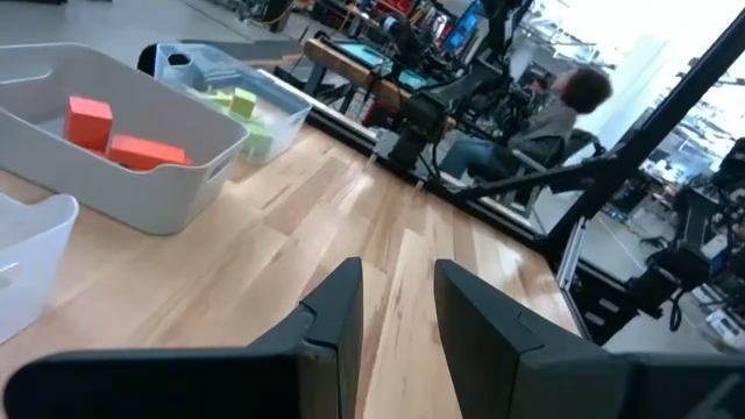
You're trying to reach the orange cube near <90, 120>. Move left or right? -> left
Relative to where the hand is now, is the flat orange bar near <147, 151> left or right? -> left
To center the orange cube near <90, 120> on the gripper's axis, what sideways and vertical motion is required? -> left: 0.256 m and up: 0.021 m
